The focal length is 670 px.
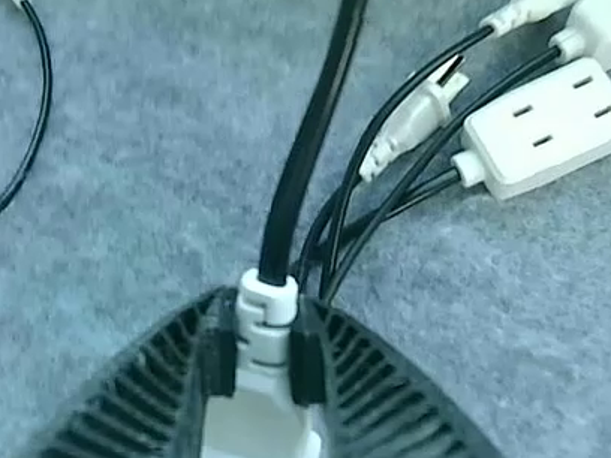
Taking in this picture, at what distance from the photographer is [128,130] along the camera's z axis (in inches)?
10.01

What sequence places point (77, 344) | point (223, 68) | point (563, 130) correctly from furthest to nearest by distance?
point (223, 68) → point (77, 344) → point (563, 130)

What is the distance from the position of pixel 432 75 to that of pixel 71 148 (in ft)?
0.448

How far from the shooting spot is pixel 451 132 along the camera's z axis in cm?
22.4

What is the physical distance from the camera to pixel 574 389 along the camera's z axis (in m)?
0.209

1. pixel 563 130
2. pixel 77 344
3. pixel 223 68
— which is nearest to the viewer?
pixel 563 130

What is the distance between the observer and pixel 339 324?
0.409 feet

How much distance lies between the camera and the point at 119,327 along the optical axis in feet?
0.770

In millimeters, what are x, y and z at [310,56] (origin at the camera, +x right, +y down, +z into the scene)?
(2, -66, 252)

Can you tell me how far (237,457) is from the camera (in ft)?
0.466

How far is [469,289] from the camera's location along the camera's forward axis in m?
0.222

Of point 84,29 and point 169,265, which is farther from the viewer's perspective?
point 84,29

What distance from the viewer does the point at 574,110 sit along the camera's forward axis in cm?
21.3

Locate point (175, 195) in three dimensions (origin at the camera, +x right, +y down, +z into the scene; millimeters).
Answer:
(-47, -12, 245)

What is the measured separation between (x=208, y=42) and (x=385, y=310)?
0.124m

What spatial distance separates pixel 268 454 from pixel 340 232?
9.3cm

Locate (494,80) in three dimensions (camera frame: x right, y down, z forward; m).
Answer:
(0.068, -0.054, 0.240)

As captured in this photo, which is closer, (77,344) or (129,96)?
(77,344)

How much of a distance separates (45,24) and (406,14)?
145 millimetres

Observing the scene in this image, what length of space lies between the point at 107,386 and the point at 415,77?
154 mm

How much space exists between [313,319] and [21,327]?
0.153m

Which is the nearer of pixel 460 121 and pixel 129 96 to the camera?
pixel 460 121

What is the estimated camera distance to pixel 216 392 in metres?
0.124
